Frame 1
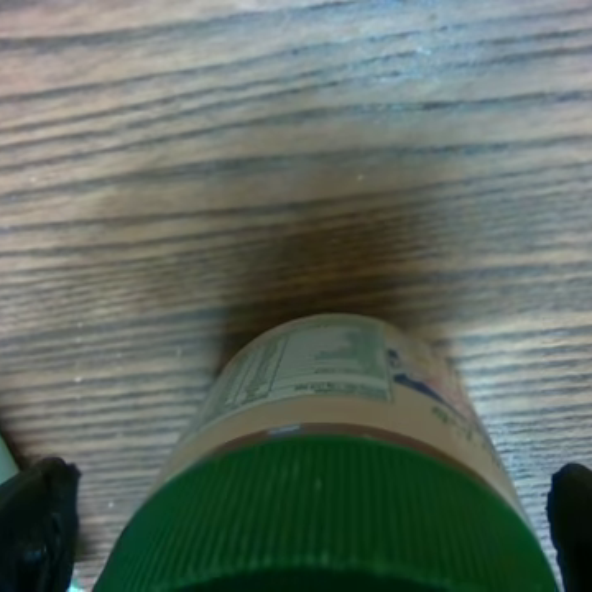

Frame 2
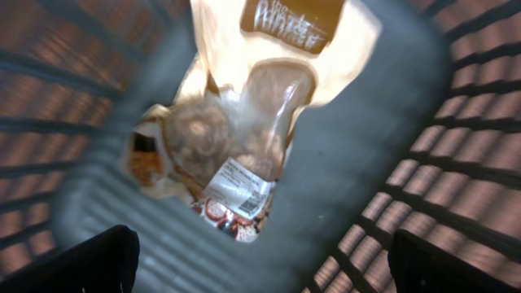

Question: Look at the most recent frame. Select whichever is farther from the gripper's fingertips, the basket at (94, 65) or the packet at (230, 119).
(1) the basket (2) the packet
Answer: (1)

